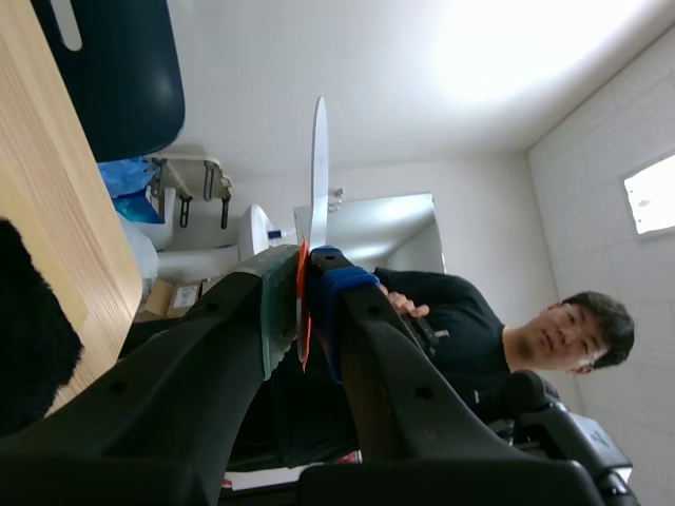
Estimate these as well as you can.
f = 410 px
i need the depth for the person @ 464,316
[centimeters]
109 centimeters, roughly.
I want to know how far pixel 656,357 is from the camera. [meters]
About 1.92 meters from the camera.
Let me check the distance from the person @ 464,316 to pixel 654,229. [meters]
About 1.30 meters, straight-line.
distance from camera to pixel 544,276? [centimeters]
It's roughly 263 centimeters from the lens.
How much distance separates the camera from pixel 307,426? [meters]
I'd say 1.01 meters.
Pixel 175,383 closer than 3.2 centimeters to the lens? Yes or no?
no
